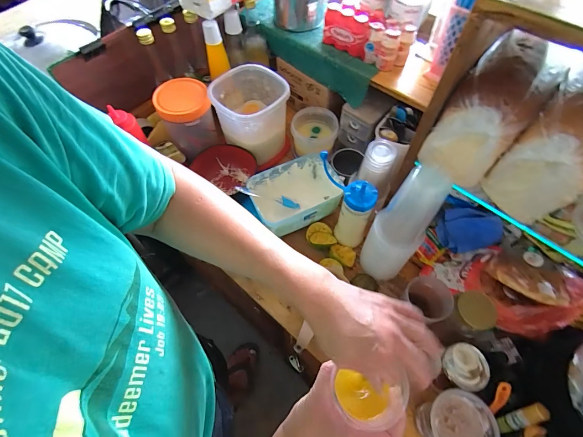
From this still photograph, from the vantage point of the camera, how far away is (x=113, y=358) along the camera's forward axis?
254 mm

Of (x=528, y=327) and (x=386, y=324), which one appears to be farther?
(x=528, y=327)

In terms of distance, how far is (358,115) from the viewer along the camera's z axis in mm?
733

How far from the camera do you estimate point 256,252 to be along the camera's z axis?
0.350m

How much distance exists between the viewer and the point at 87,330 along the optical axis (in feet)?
0.753

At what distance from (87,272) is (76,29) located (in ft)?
3.838

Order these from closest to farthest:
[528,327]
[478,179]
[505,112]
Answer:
[505,112] < [478,179] < [528,327]

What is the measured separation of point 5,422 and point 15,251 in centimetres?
9.3

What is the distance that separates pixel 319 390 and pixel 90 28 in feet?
4.102

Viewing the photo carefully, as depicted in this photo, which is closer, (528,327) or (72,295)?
(72,295)

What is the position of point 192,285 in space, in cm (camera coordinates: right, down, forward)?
(-48.8, 32.9, 153.9)

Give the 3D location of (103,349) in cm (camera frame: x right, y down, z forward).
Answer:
(-14.8, 10.2, 24.4)

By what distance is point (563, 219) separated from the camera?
53.7 cm

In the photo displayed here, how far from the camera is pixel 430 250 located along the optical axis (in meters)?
0.660

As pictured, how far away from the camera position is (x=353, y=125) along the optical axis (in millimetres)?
763

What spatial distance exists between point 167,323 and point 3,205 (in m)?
0.195

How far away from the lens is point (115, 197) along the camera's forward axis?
296mm

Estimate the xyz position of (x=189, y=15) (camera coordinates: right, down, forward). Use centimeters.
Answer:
(-23.8, -47.3, 72.7)

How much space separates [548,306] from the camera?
1.735 ft

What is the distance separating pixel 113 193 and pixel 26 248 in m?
0.101

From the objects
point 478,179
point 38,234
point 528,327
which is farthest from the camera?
point 528,327

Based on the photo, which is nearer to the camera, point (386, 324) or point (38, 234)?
point (38, 234)

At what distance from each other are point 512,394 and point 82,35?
1.476 meters
